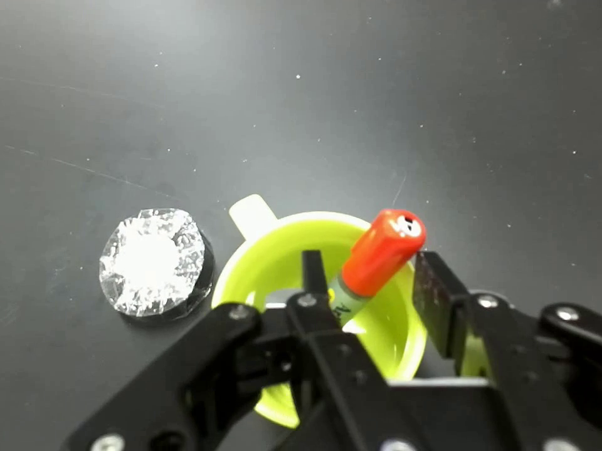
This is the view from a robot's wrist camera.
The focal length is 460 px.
(1) Who's farther from the camera here, point x=48, y=56 or point x=590, y=318? Reply in plain English.
Solution: Point x=48, y=56 is further.
(2) Which is further off, point x=295, y=377 or point x=322, y=402? Reply in plain English.
Solution: The more distant is point x=295, y=377.
(3) What's the camera depth reading for point x=528, y=243 (cm)? A rough figure will do. Reply in plain English.
Solution: The camera is 28 cm from point x=528, y=243.
(4) Tell me how far into the scene point x=430, y=197 sits, measured from the camera. I need it in cm. A rough figure will do. Reply in plain English.
Solution: Close to 30 cm.
(5) For this image, determine the depth of point x=105, y=334. I need it in cm. A rough figure will do. Reply in plain English.
Solution: I'd say 29 cm.
